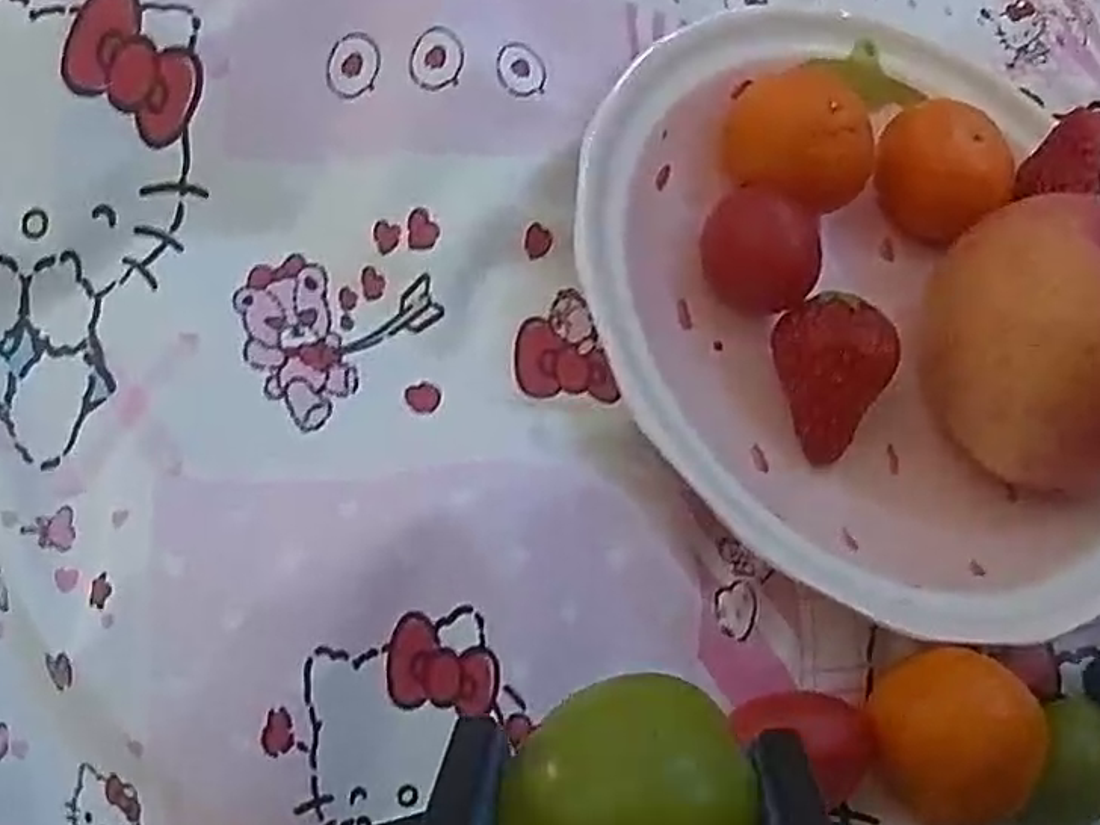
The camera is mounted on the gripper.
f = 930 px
[INFO] more distant: the green fruit at 629,804 or the orange at 964,736: the orange
[INFO] the small red tomato at 754,239 width (real): 3.1 cm
